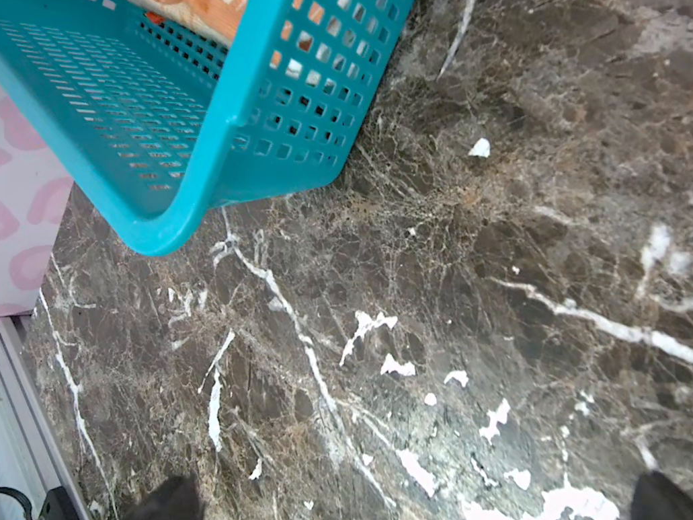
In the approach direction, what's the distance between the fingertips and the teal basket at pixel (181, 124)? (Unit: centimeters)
Roughly 20.3 centimeters
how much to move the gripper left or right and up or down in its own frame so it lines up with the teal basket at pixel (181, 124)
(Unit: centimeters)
Left by 13.2 centimeters / up by 2.6 centimeters
